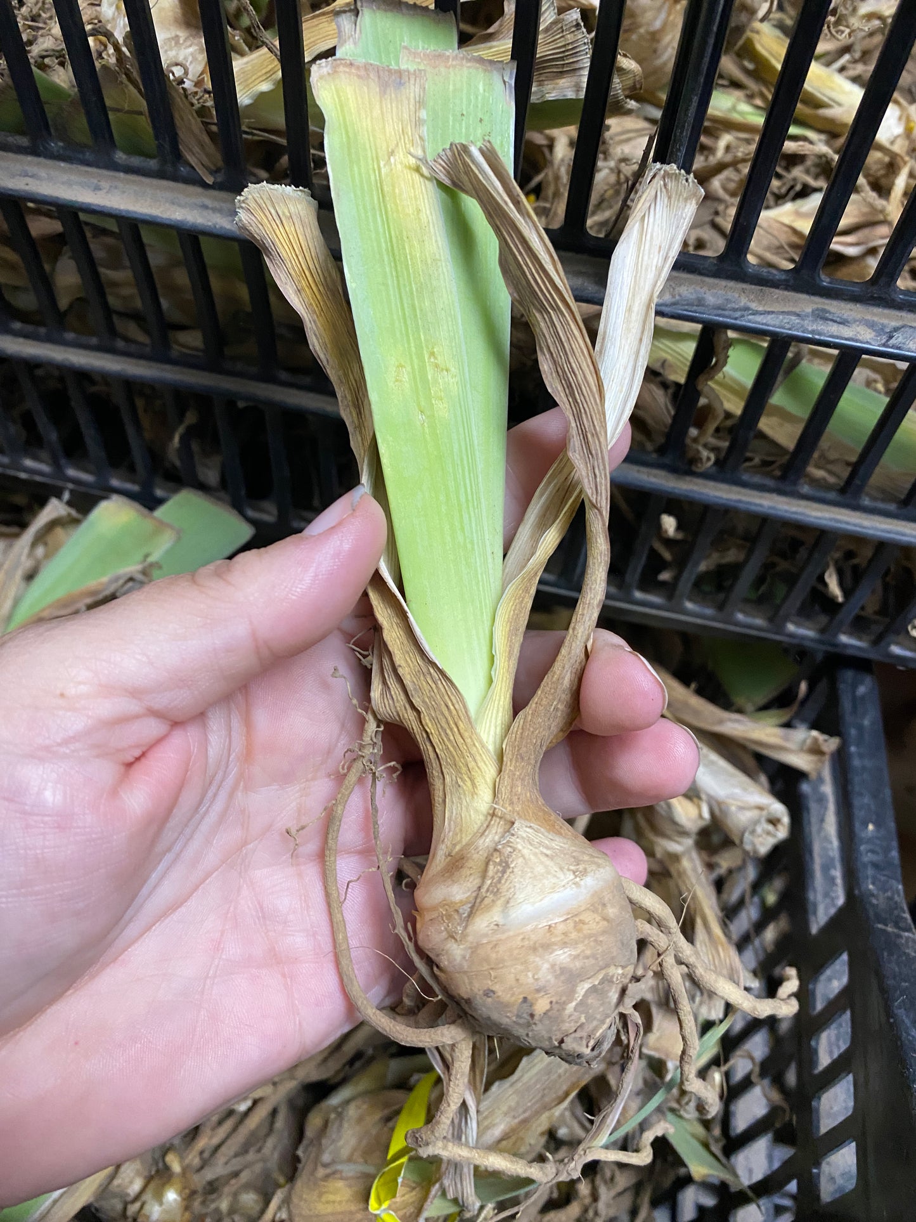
[request] How long would a straight line from the thin fibrous root at (340, 923) to the bulbous rhizome at (530, 935) be (meters)? No need to be exact. Digits only.
[reply] 0.05
[request] What is the longest measurement of the plastic crate slat at (819, 416) (meters)? No need to be exact. Digits only.
[reply] 0.03
[request] Set the gripper width for the bulbous rhizome at (530, 935): how wide is it (meters)? No need to be exact. Digits only.
[reply] 0.04
[request] Give the true size of the dried papery leaf at (341, 364) along its longest axis. I need it in meters. No need to be exact. Digits only.
[reply] 0.13
[request] Say which is more distant from the camera: the plastic crate slat at (819, 416) or the bulbous rhizome at (530, 935).
[reply] plastic crate slat
